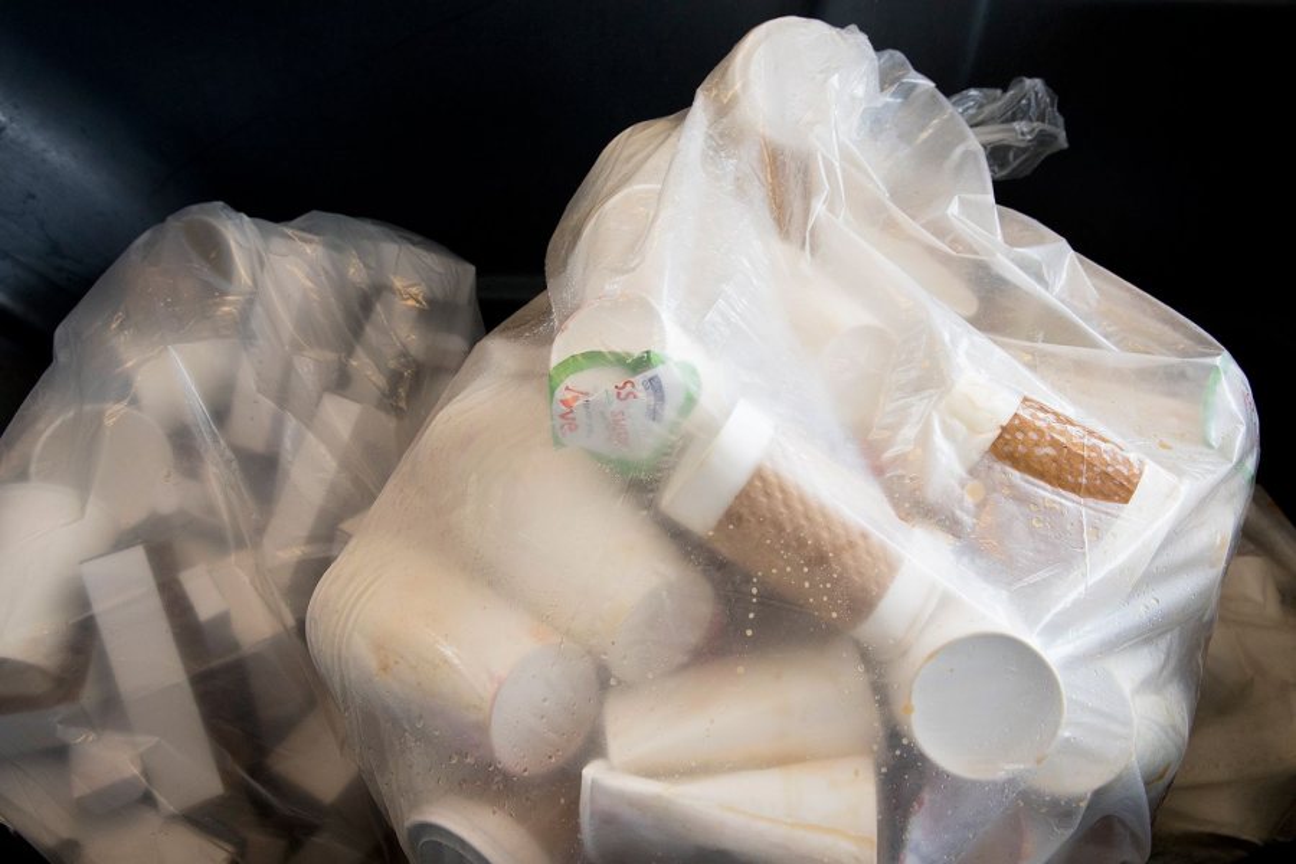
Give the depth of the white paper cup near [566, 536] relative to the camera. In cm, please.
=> Around 50.7 cm
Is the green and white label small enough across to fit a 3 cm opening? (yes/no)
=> No
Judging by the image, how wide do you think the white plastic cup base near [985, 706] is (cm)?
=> Around 5.8 cm
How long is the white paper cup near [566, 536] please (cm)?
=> Around 13.6 cm
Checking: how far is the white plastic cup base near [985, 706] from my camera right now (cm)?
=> Around 46.8 cm
